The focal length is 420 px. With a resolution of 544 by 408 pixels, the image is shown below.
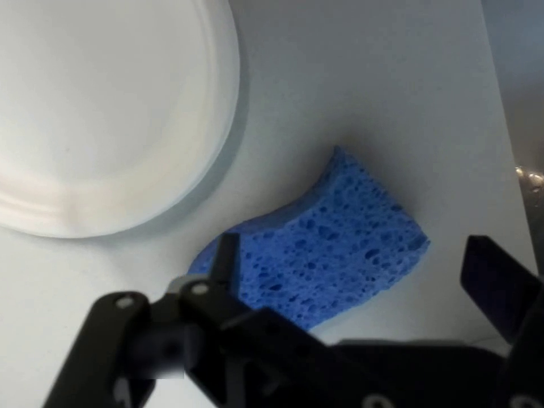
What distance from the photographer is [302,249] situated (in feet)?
0.657

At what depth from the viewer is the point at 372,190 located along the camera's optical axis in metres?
0.192

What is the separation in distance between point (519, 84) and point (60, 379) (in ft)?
1.417

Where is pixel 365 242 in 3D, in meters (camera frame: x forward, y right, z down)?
(0.202, 0.046, 0.019)

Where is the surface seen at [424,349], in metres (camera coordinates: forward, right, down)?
(0.094, 0.035, 0.033)

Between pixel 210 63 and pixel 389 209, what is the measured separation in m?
0.105

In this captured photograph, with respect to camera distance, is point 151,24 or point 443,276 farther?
point 443,276

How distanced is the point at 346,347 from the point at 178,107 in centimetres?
13.7

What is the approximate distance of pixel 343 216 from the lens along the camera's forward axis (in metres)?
0.195

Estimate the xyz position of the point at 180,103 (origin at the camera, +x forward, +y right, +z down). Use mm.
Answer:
(189, -42, -46)

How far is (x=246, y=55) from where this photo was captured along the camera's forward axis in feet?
0.612

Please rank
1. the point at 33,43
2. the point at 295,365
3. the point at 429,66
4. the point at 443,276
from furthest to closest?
the point at 443,276 → the point at 429,66 → the point at 33,43 → the point at 295,365

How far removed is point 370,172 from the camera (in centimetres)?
21.3

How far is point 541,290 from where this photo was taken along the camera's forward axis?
0.384 feet

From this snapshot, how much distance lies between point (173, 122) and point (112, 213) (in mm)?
51

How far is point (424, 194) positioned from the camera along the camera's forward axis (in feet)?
0.724

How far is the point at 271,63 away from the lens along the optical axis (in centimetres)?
18.9

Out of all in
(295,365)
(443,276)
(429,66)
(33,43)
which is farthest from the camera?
(443,276)

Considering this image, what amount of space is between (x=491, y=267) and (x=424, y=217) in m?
0.088

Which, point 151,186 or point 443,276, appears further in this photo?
point 443,276

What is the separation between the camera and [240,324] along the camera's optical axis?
0.092 meters

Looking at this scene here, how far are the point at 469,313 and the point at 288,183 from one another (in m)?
0.142

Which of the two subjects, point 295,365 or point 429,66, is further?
point 429,66
